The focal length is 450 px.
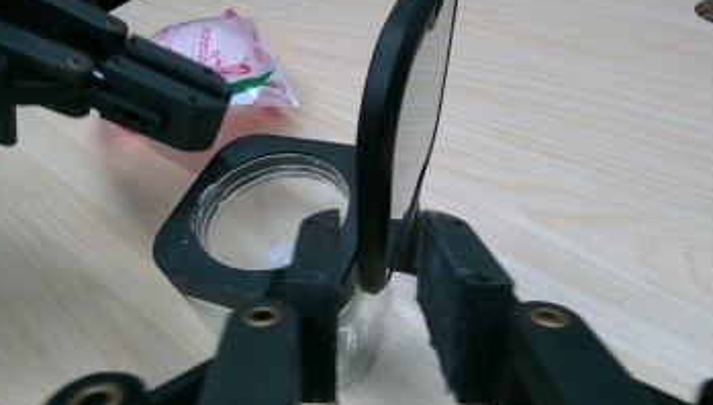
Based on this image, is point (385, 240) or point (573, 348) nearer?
point (573, 348)

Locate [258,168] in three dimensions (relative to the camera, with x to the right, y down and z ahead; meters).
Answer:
(-0.040, -0.014, 0.178)

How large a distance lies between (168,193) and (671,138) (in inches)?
12.61

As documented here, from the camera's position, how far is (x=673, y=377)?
0.186 meters

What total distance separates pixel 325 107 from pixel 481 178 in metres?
0.131

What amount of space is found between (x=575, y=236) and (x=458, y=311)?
0.189 meters

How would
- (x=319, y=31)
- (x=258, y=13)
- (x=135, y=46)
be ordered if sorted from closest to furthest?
1. (x=135, y=46)
2. (x=319, y=31)
3. (x=258, y=13)

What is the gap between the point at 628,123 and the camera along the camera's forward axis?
0.955 feet

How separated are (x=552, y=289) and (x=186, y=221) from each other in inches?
6.77

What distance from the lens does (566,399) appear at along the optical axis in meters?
0.052

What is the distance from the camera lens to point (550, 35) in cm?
36.9

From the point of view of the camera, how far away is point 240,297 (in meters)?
0.136

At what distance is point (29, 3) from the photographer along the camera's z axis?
146mm

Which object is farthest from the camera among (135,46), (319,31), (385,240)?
(319,31)

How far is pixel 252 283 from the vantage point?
0.136 metres

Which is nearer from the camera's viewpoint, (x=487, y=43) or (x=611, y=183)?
(x=611, y=183)

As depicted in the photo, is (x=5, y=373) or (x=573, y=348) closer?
(x=573, y=348)

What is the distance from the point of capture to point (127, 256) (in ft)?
0.851

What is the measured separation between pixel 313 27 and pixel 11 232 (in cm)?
29.5

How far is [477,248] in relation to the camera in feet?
0.284

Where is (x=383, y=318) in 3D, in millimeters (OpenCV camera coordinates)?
(13, 55, 212)

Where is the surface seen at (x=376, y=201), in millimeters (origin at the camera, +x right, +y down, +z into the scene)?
(4, 0, 82)

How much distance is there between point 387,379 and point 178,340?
10.7 cm
